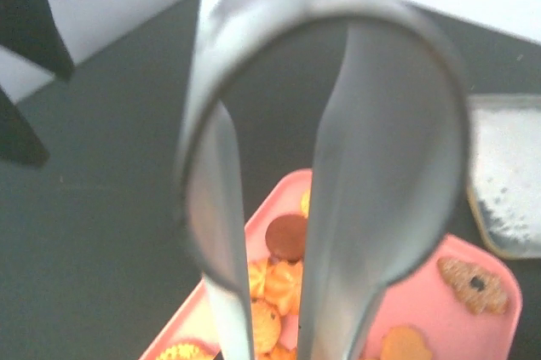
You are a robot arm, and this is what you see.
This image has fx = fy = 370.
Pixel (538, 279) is 0 centimeters above the table.
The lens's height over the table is 31 centimeters.
